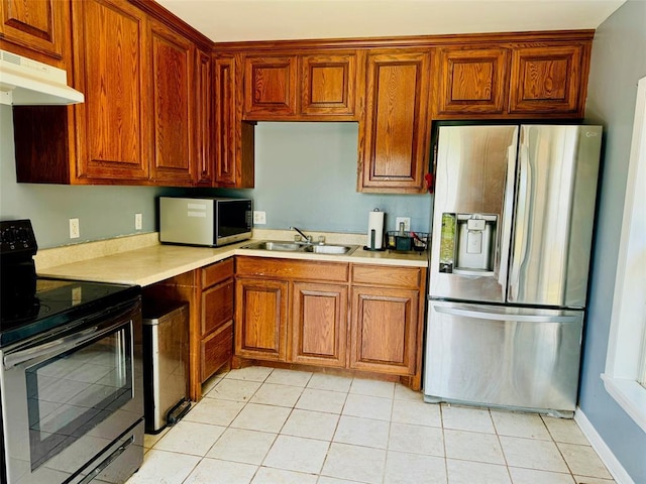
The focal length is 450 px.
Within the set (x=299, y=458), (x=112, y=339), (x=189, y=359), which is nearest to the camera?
(x=112, y=339)

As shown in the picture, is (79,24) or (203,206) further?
(203,206)

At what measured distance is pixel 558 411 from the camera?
2604 millimetres

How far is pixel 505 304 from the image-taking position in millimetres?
2557

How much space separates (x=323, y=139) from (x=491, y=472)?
7.75 feet

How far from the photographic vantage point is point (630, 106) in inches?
83.5

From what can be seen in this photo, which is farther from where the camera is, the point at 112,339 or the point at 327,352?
the point at 327,352

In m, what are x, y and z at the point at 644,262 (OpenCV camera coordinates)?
(1.46, 0.09, 2.04)

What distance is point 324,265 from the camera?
2900mm

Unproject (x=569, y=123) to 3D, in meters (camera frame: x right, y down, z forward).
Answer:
(1.59, -0.76, 2.89)

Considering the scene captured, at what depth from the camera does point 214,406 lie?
2.61 metres

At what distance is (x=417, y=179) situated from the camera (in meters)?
2.96

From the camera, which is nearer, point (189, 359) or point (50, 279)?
point (50, 279)

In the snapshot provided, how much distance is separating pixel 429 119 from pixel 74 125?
6.62 feet

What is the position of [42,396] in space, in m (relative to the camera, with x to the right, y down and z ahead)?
(-0.93, 0.52, 1.50)

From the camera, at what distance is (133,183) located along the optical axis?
2.39 metres

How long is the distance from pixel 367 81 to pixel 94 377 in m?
2.32

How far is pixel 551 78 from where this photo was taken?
2.74 m

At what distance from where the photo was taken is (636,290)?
2066 mm

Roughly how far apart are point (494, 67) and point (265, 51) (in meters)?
1.49

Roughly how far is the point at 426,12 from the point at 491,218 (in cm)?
119

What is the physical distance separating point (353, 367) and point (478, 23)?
2.23 metres

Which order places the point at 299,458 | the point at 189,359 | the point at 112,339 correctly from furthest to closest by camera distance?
1. the point at 189,359
2. the point at 299,458
3. the point at 112,339
